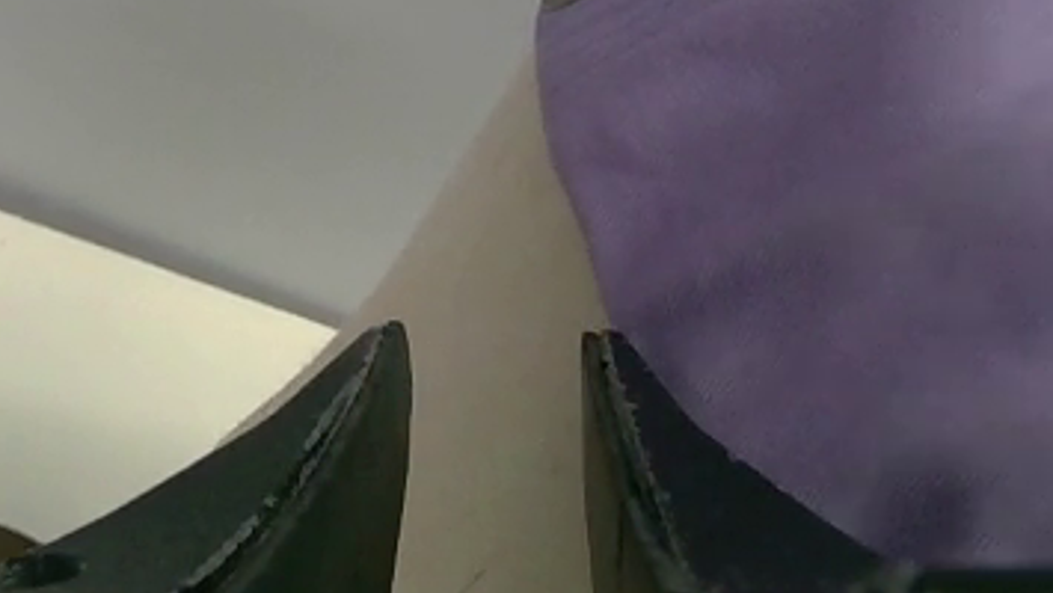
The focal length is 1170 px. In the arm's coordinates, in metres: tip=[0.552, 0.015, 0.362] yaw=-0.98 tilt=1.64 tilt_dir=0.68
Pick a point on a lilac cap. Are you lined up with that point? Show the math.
Lilac cap: at (1021, 173)
Going straight down, the gripper lands at: (500, 349)
Error right in the picture ≈ 0.017 m
Error up in the picture ≈ 0.003 m
Picture right, in the arm's axes = (cos(yaw), sin(yaw)) = (cos(-0.98), sin(-0.98)) = (0.557, -0.830)
Picture up, in the arm's axes = (-sin(yaw), cos(yaw)) = (0.830, 0.557)
Move = error right * picture right + error up * picture up = 0.017 * (0.557, -0.830) + 0.003 * (0.830, 0.557) = (0.012, -0.012) m
Target = tip + move = (0.552, 0.015) + (0.012, -0.012) = (0.564, 0.003) m
Length of the move = sqrt(0.012^2 + (-0.012)^2) = 0.017 m
Lined up (within 0.02 m)? 0.017 < 0.02, so yes
